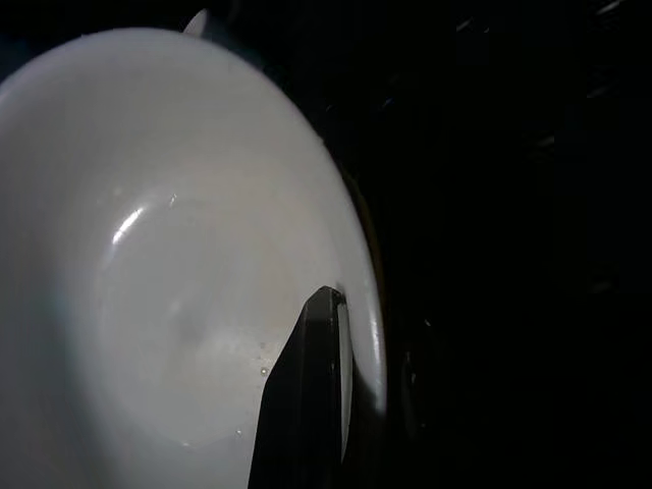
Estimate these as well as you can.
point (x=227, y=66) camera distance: 91 millimetres
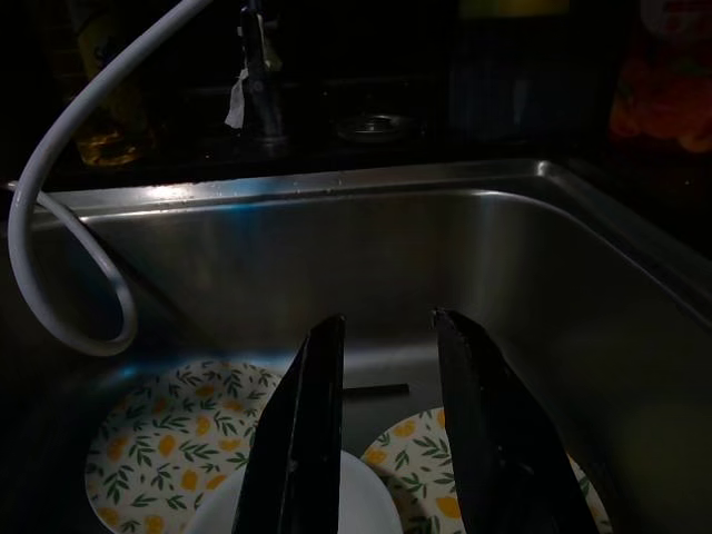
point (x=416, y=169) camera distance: 407 millimetres
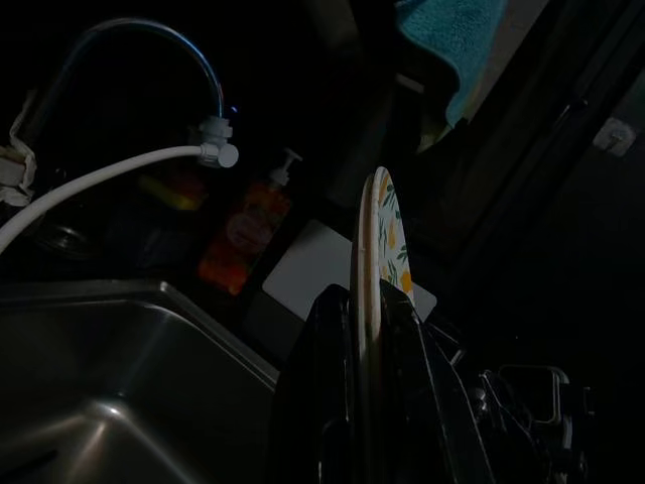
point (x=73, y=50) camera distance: 368 millimetres
